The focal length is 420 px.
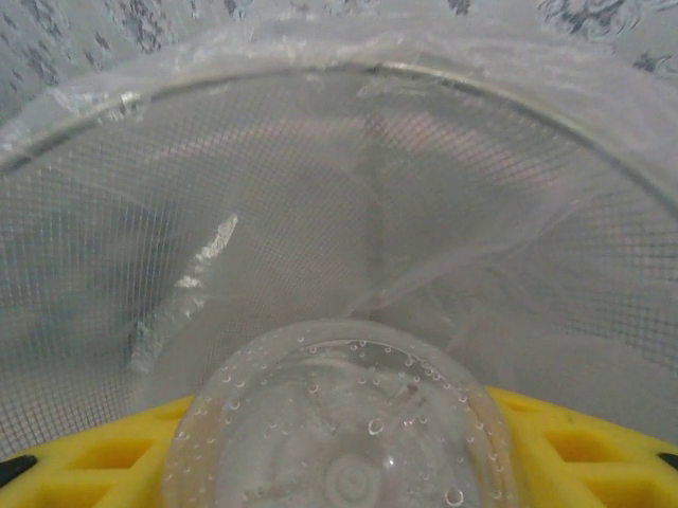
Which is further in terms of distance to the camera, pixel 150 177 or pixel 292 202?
pixel 292 202

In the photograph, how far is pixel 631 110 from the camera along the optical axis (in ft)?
0.38

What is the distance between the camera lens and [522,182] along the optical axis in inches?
5.89

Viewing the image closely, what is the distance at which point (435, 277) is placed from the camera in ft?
0.69

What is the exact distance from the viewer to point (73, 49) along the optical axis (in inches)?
14.38

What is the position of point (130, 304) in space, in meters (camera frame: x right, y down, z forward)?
(-0.106, 0.025, 0.209)

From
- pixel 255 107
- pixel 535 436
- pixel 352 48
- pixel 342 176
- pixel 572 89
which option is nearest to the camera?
pixel 535 436

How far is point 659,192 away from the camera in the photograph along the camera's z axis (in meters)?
0.11

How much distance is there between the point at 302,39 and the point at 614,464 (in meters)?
0.15

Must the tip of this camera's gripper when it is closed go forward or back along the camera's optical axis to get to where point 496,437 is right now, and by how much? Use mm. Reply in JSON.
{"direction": "back", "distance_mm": 19}

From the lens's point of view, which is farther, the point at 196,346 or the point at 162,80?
the point at 196,346

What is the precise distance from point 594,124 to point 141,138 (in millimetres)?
165

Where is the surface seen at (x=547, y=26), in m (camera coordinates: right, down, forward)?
(0.098, -0.108, 0.193)

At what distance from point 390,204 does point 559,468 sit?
0.16 meters

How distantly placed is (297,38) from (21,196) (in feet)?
0.39

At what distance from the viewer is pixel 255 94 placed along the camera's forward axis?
0.17 m

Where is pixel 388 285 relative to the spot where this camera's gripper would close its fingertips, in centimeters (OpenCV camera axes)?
(2.7, -1.7, 15.2)

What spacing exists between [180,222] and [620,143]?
183mm

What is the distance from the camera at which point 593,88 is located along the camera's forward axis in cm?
12.1

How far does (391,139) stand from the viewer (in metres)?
0.18

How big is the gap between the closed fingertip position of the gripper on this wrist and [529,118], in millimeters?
113

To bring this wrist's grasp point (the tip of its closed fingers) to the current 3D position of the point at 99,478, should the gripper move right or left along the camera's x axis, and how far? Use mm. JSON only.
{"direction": "left", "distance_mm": 36}

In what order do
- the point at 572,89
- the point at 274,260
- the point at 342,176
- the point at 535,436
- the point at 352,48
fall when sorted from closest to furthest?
the point at 535,436 → the point at 572,89 → the point at 352,48 → the point at 342,176 → the point at 274,260

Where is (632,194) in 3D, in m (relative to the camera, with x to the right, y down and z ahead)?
(0.083, -0.017, 0.116)

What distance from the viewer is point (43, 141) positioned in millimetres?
152

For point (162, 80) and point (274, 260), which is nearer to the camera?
point (162, 80)

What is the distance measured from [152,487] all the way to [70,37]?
42.4cm
